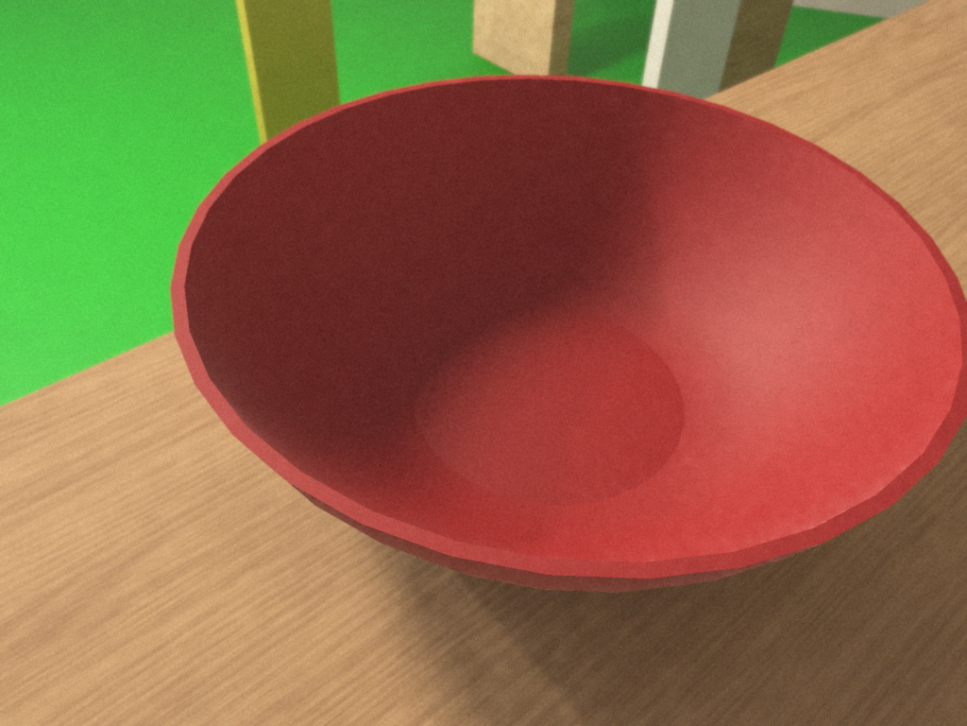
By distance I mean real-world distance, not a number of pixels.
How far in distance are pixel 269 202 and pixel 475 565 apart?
0.131 m

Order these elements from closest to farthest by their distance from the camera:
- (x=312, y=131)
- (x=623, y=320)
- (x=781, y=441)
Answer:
(x=781, y=441) < (x=312, y=131) < (x=623, y=320)

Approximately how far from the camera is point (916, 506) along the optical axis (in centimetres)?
21.3

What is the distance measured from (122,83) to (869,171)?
2056 millimetres

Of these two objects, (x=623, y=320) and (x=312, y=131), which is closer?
(x=312, y=131)

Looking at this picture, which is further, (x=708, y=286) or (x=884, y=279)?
(x=708, y=286)

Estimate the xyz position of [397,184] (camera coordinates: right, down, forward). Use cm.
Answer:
(-2.7, -5.6, 25.5)

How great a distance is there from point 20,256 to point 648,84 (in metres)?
1.233

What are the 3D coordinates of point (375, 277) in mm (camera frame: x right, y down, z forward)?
(-33, -26, 248)

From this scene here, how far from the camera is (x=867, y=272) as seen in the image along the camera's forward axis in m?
0.215

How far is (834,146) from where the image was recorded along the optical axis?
351mm

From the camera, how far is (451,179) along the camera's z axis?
26.3cm

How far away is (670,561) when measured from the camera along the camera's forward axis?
13.2cm

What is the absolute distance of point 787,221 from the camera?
0.238 metres

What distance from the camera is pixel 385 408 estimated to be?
22.4 cm

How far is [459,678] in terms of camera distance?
17.5cm

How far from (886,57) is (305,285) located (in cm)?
35.4
